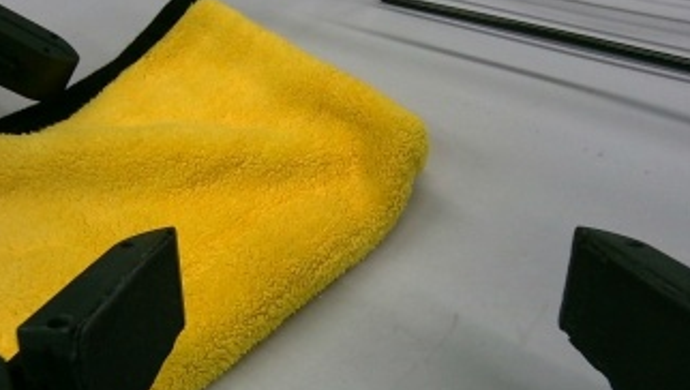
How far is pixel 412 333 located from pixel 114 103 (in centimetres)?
15.1

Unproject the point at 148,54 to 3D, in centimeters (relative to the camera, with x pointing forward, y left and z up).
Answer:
(20.5, 8.7, 6.2)

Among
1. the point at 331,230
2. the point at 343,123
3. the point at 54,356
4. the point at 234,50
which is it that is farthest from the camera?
the point at 234,50

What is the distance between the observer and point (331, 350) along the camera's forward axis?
0.133 m

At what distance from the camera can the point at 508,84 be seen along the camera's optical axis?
0.193 meters

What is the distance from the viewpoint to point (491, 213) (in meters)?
0.156

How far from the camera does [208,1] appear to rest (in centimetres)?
21.0

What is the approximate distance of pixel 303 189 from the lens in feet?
0.529

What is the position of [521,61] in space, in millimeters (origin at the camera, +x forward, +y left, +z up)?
(201, -74, 56)

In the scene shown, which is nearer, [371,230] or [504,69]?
[371,230]

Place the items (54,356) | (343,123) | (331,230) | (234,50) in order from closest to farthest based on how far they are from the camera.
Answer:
(54,356), (331,230), (343,123), (234,50)

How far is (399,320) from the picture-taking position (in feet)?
0.448

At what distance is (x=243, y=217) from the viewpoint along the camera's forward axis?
155 millimetres

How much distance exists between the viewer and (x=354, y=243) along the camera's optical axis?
0.483 feet

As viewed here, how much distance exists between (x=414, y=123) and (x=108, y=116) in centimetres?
12.4

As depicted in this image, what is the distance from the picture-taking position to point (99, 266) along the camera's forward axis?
76 mm

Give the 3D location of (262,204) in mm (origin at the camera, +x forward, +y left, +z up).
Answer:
(159, 28, -3)

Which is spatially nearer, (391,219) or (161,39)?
(391,219)

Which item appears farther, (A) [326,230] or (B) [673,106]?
(B) [673,106]

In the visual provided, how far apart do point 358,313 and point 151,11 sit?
0.729ft

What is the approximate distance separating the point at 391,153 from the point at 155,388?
101mm

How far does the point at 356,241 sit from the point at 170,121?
92 millimetres

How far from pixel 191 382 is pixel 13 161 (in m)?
0.112
